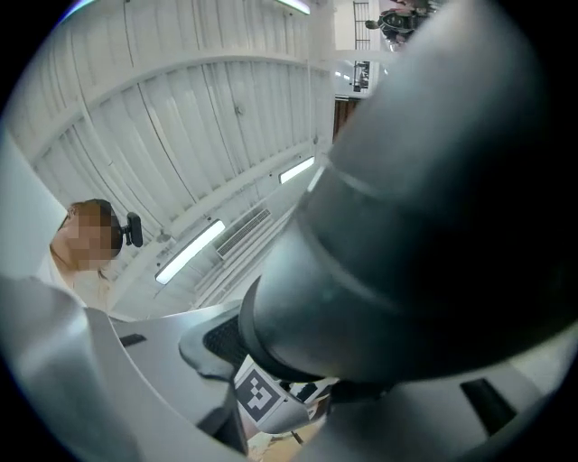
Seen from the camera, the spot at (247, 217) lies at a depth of 261 centimetres.
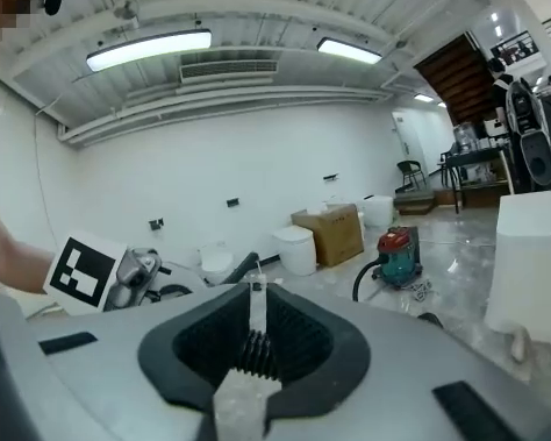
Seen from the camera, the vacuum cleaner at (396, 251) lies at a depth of 134 centimetres.
